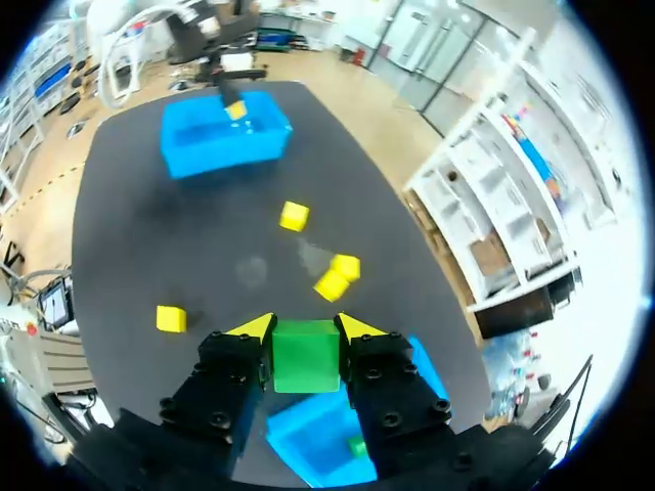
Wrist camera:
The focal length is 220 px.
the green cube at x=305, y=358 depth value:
92 mm
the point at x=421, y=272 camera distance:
379 mm
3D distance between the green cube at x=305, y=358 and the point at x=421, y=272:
354 mm
